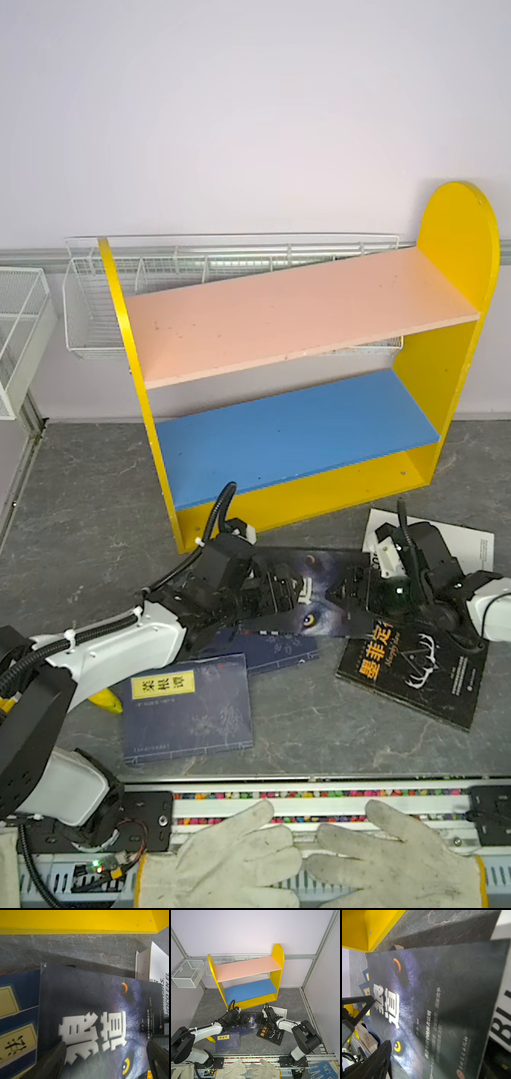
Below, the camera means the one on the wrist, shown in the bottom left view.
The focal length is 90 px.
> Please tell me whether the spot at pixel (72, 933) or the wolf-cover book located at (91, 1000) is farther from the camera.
spot at pixel (72, 933)
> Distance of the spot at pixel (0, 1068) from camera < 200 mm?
Yes.
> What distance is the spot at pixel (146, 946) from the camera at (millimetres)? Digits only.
266
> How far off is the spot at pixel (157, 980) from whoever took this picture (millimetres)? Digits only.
195
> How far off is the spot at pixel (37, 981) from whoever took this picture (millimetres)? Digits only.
125
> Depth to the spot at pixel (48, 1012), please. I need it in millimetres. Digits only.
101
